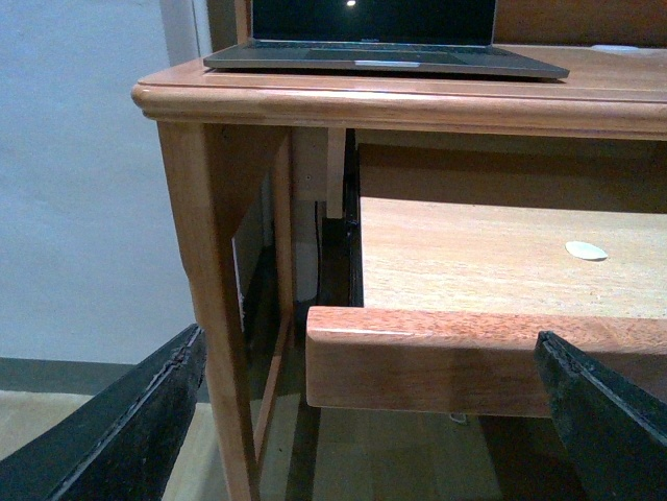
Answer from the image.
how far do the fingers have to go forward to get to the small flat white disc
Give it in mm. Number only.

164

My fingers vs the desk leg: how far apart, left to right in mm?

120 left

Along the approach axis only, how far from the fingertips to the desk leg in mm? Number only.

259

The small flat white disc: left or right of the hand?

right

